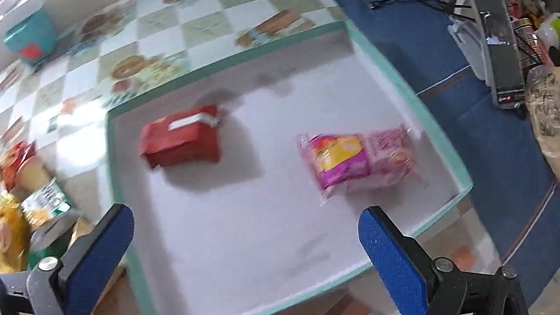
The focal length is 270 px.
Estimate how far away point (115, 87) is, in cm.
32.2
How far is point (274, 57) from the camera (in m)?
0.292
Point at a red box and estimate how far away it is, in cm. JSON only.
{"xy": [184, 137], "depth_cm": 23.3}
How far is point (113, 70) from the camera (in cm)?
33.8
